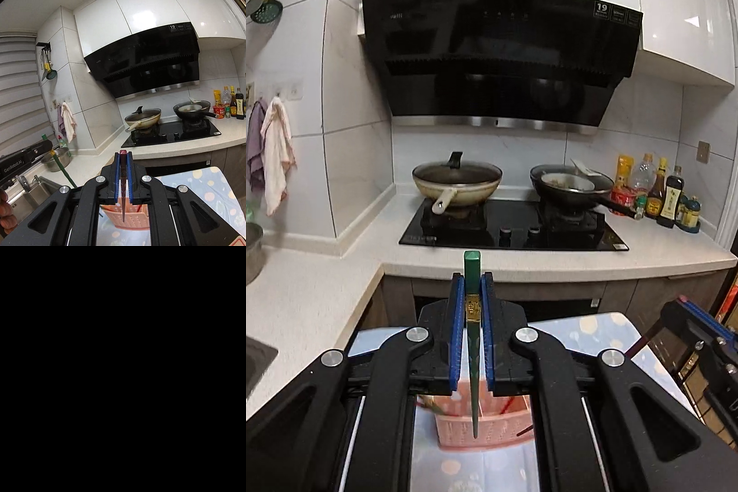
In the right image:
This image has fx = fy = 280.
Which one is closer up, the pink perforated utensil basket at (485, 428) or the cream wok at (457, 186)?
The pink perforated utensil basket.
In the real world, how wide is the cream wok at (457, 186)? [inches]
7.1 inches.
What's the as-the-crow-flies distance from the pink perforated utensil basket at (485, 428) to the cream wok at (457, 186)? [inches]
27.2 inches.
